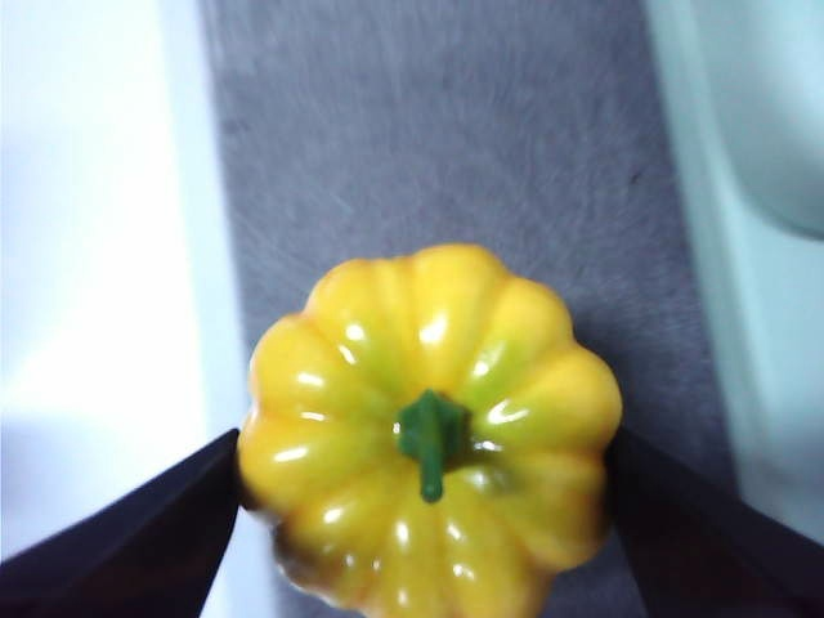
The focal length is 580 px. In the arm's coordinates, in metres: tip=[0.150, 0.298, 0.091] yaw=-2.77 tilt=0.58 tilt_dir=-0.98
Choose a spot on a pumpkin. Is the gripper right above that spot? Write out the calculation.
Pumpkin: at (431, 374)
Spot straight below the gripper: (427, 446)
Offset right in the image ≈ 0.003 m
Offset up in the image ≈ 0.014 m
Image right, in the arm's axes = (cos(yaw), sin(yaw)) = (cos(-2.77), sin(-2.77)) = (-0.932, -0.363)
Image up, in the arm's axes = (-sin(yaw), cos(yaw)) = (0.363, -0.932)
Move = offset right × image right + offset up × image up = 0.003 × (-0.932, -0.363) + 0.014 × (0.363, -0.932) = (0.002, -0.014) m
Goal = tip + move = (0.150, 0.298) + (0.002, -0.014) = (0.152, 0.284) m
Distance to move = √(0.002² + (-0.014)²) = 0.014 m
Lined up (within 0.02 m)? 0.014 < 0.02, so yes
